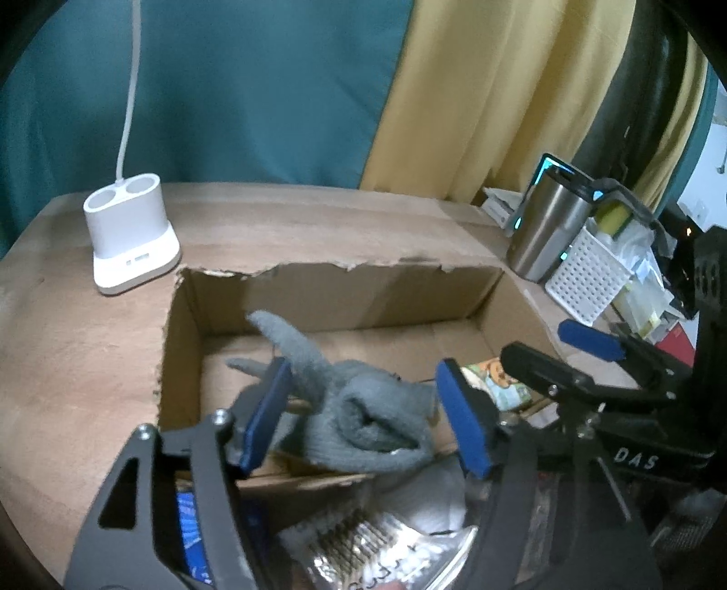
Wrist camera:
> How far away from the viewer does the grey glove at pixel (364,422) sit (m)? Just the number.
0.113
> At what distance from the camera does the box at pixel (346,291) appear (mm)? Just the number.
197
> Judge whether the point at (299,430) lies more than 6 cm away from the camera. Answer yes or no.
yes
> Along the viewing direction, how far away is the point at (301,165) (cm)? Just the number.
38.7
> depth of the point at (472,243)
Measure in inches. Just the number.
15.8
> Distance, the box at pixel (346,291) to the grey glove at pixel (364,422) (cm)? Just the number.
10.3
